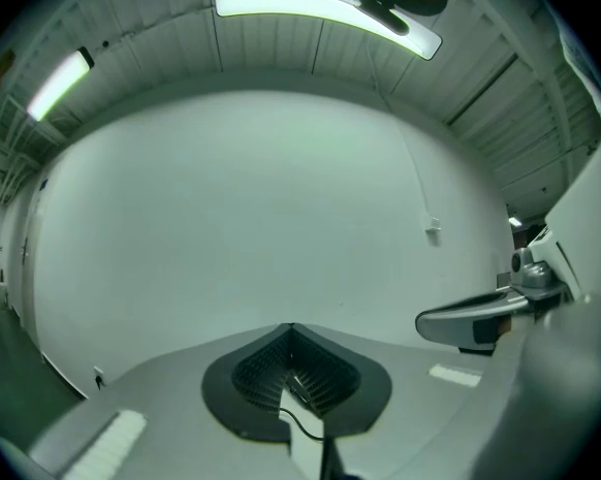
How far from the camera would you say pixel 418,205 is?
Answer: 71.3 cm
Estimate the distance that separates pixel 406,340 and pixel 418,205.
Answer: 65.8 cm
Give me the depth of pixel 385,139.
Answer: 79.1 cm
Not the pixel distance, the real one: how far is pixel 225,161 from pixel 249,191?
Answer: 19.7 cm
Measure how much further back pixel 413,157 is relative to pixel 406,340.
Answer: 25.5 cm
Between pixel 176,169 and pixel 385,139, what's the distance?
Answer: 113.3 cm
